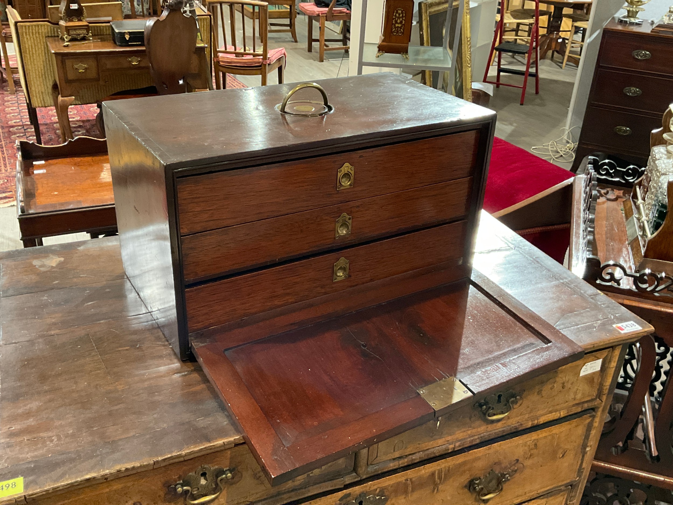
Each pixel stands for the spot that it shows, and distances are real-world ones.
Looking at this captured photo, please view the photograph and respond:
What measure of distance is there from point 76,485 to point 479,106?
0.89m

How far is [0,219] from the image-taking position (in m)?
3.00

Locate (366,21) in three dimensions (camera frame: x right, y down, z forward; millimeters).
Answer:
(171, -1324, 3543)

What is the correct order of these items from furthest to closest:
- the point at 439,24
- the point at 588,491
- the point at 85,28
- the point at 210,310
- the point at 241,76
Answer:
the point at 241,76 > the point at 85,28 > the point at 439,24 > the point at 588,491 > the point at 210,310

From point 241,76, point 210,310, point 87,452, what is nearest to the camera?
point 87,452

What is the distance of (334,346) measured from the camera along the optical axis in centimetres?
100

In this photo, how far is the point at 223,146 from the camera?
0.89 m

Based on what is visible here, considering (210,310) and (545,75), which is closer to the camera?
(210,310)

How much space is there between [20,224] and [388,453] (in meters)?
1.32

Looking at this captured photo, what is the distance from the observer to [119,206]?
45.5 inches

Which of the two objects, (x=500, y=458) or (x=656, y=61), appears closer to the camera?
(x=500, y=458)

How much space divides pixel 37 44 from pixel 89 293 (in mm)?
2969

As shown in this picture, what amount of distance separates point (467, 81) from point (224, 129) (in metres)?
2.38

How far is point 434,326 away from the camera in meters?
1.06

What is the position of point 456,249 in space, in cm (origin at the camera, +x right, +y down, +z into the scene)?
(24, -1, 122)

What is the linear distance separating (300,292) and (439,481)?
428 millimetres

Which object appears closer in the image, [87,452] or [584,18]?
[87,452]

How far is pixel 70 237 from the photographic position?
2906 millimetres

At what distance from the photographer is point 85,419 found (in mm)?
873

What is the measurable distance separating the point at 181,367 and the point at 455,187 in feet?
1.91

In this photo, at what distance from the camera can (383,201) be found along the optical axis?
107 centimetres

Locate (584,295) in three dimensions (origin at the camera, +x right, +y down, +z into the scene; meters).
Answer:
(0.49, 0.09, 1.22)

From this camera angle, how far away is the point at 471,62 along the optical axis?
154 inches
